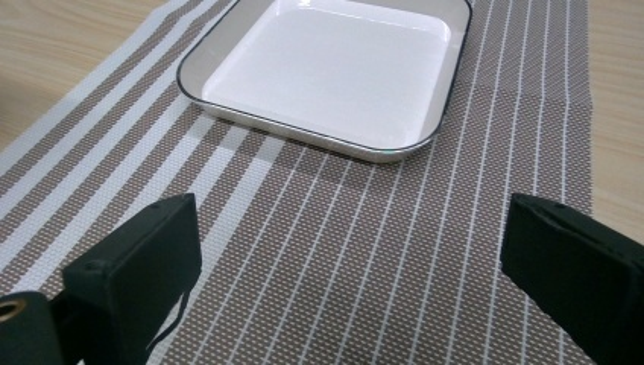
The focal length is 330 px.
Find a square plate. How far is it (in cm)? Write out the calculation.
Location: (325, 72)
Opposite edges: (178, 81), (451, 81)
Apparent span = 451 - 178 = 273 px
Real span ≈ 15.7 cm
Depth = focal length · real span / apparent span = 330 · 15.7 / 273 = 19.0 cm
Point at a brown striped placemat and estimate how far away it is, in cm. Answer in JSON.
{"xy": [351, 277], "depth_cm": 14.0}
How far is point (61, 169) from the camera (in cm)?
17.8
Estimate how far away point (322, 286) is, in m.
0.139
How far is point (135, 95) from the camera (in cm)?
20.7
